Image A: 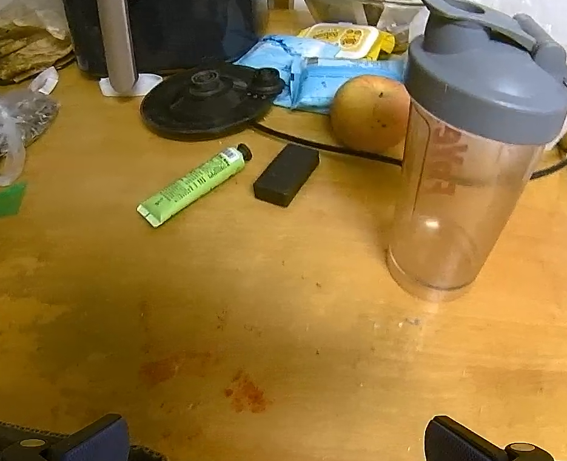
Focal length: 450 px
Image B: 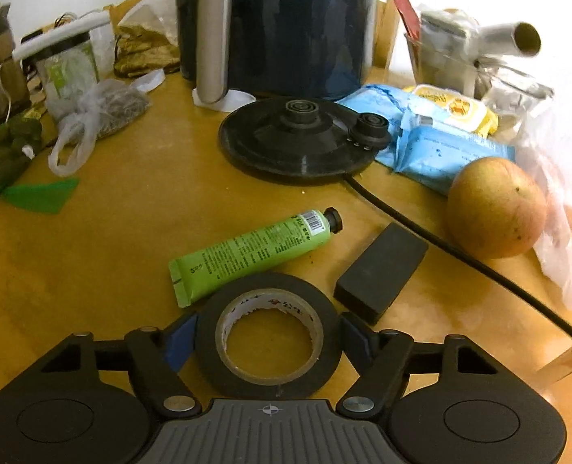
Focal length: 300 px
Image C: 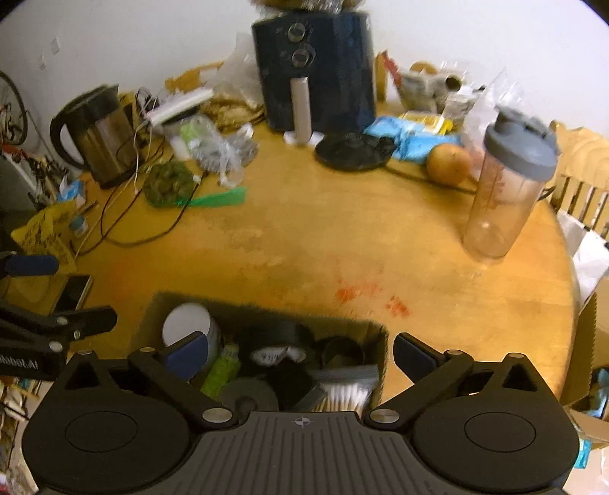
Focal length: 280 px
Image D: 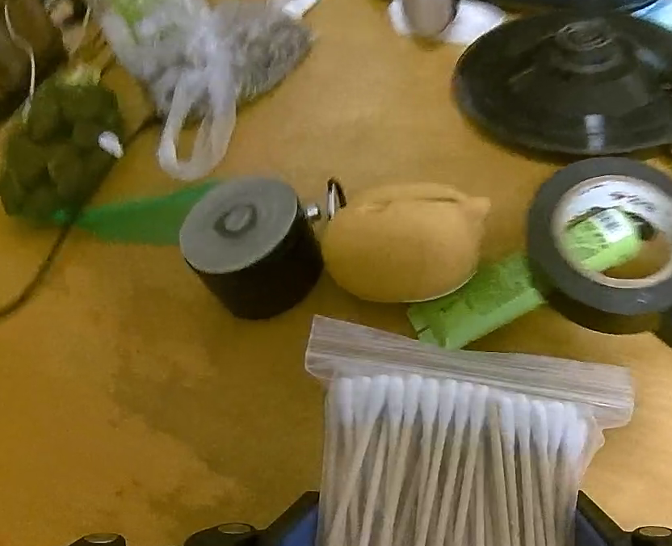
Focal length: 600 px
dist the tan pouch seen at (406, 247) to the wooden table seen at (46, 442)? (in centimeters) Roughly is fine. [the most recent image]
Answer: Roughly 20 cm.
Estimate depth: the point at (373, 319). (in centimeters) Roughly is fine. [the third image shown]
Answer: Roughly 24 cm.
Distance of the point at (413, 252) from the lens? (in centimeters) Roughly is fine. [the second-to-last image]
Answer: Roughly 28 cm.
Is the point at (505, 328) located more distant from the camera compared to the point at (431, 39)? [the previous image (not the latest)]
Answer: No.
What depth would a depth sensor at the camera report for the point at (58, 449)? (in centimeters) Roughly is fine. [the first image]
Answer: Roughly 8 cm.
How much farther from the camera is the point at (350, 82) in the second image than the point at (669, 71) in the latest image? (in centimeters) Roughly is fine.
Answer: 6 cm.
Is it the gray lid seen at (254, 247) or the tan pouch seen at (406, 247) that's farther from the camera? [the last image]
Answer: The gray lid.
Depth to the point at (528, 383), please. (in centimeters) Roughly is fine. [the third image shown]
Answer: Roughly 6 cm.
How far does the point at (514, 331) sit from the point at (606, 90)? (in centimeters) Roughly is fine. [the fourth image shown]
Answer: Roughly 14 cm.
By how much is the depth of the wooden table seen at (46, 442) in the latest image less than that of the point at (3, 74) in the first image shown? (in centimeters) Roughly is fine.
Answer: 32 cm.
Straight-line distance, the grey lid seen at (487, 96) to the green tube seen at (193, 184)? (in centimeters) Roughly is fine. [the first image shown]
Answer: Roughly 25 cm.
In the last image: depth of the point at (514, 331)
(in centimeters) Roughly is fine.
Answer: Roughly 21 cm.
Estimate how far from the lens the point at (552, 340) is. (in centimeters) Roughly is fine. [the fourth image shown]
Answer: Roughly 21 cm.
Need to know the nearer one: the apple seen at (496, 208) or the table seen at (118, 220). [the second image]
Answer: The apple.
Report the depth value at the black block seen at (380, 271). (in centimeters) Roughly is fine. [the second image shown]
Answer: Roughly 17 cm.
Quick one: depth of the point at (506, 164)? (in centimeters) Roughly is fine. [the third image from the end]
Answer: Roughly 17 cm.
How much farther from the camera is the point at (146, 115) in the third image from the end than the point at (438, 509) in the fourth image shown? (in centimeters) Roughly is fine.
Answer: 20 cm.
